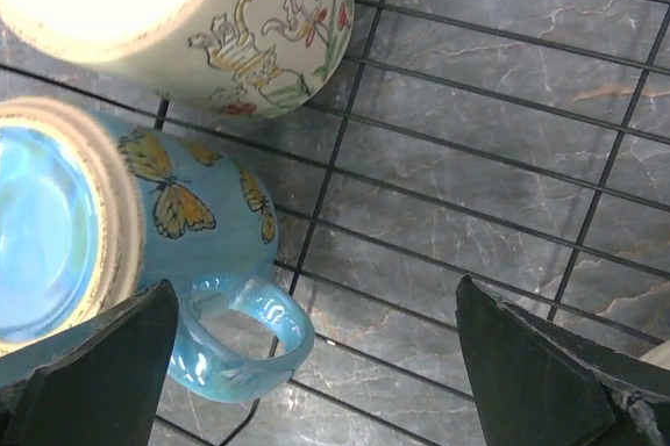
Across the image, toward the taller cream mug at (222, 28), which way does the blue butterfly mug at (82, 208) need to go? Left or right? Right.
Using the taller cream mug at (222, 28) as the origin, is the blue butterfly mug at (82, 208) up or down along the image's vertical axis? Down.
